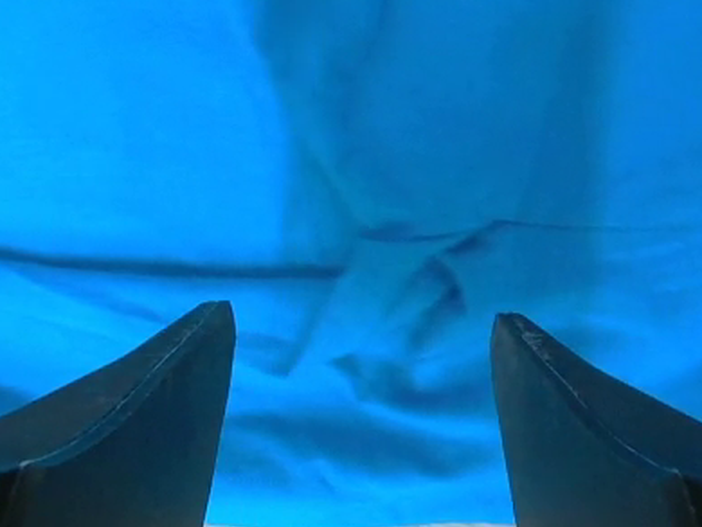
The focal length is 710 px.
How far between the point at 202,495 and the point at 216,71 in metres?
0.097

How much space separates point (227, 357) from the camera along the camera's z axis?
0.147 meters

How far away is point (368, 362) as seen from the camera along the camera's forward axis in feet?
0.600

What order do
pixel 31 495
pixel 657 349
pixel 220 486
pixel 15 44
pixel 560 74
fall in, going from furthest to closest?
pixel 220 486
pixel 15 44
pixel 657 349
pixel 560 74
pixel 31 495

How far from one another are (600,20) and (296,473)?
14.5 centimetres

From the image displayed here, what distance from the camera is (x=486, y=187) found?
158 mm

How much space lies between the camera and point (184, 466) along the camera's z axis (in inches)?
4.46

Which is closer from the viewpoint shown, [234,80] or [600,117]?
[600,117]

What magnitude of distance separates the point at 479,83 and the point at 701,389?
90mm

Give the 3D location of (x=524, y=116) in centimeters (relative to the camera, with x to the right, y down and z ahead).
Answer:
(3.7, -3.1, 14.7)

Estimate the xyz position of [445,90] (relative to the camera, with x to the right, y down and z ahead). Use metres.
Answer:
(0.021, -0.038, 0.152)

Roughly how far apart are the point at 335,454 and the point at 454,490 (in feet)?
0.112

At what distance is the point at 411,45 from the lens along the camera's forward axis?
15.0 cm

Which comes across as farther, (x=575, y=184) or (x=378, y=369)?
(x=378, y=369)

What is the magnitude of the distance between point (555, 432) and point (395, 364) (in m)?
0.085

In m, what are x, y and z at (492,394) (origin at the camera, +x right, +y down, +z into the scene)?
(0.036, 0.033, 0.180)

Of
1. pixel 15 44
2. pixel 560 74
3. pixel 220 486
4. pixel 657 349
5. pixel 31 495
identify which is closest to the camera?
pixel 31 495

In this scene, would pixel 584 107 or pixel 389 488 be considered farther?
pixel 389 488

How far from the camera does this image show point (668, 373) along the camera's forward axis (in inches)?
6.54

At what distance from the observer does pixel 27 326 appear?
8.89 inches

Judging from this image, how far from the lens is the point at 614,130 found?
0.143m

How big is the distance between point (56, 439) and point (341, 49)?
0.350 feet

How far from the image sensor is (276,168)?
0.174 meters
